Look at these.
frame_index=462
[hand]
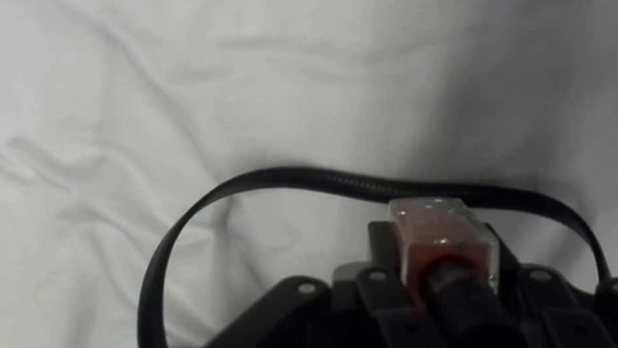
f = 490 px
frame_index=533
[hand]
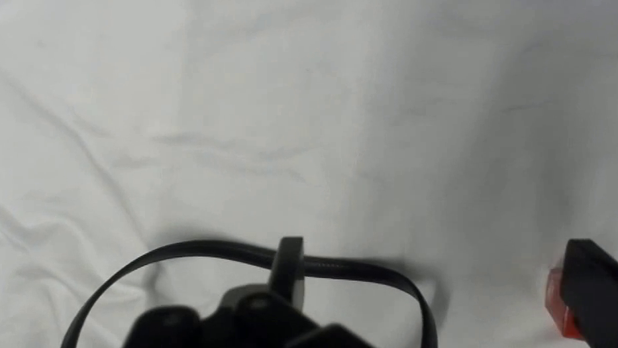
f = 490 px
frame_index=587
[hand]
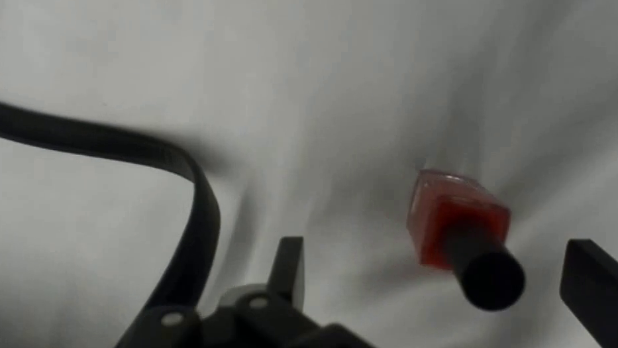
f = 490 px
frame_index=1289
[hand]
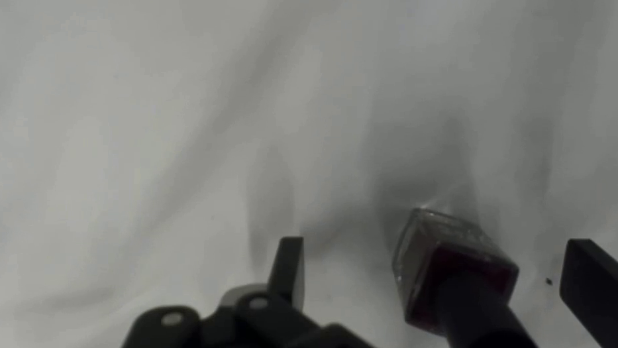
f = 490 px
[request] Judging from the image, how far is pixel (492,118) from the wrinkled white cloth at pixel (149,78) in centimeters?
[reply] A string stretched from pixel (492,118) to the wrinkled white cloth at pixel (149,78) would measure 12.2 cm.
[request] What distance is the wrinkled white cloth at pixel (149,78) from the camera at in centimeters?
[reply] The scene depth at the wrinkled white cloth at pixel (149,78) is 17.6 cm.
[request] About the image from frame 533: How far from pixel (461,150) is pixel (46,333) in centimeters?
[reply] Between pixel (46,333) and pixel (461,150), the distance is 34.1 cm.
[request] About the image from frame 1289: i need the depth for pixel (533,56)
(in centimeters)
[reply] By my estimate, pixel (533,56) is 16.2 cm from the camera.
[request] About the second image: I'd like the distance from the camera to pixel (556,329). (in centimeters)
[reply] Measured from the camera, pixel (556,329) is 30.2 cm away.
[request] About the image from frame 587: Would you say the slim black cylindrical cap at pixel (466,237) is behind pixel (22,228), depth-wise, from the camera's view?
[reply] no
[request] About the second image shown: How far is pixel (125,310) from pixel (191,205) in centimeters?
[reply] Pixel (125,310) and pixel (191,205) sit about 9.8 cm from each other.
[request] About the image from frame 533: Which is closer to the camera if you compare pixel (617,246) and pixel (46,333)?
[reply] Comparing pixel (617,246) and pixel (46,333), the smaller distance from the camera belongs to pixel (617,246).
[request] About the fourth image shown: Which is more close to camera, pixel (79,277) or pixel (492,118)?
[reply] Comparing how far pixel (79,277) and pixel (492,118) are from the camera, the nearer is pixel (492,118).
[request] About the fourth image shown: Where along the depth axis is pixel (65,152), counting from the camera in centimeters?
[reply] By my estimate, pixel (65,152) is 18.4 cm from the camera.
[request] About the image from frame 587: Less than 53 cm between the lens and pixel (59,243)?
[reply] yes
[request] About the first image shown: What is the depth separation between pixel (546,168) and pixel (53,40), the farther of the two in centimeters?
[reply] With pixel (546,168) set to zero depth, pixel (53,40) sits at 4.7 cm.
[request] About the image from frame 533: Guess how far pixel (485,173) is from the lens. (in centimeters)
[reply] Pixel (485,173) is at a depth of 30.1 cm.
